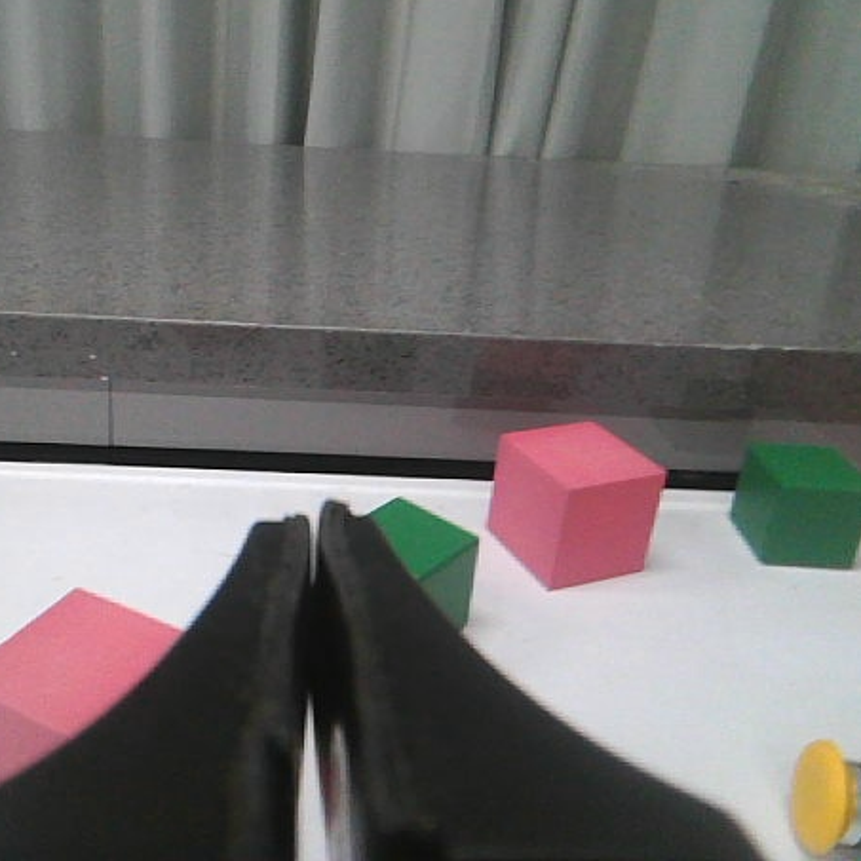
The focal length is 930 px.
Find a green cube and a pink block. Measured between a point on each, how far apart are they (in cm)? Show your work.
Green cube: pixel (801, 504), depth ≈ 49.0 cm
Pink block: pixel (578, 491), depth ≈ 45.4 cm
Gap in the image plane ≈ 12.6 cm
Depth gap = 49.0 - 45.4 = 3.6 cm
Distance = sqrt(gap in the image plane^2 + depth gap^2) = sqrt(12.6^2 + 3.6^2) = 13.1 cm
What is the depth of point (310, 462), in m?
0.583
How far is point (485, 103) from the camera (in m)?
1.099
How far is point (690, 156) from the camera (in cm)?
114.6
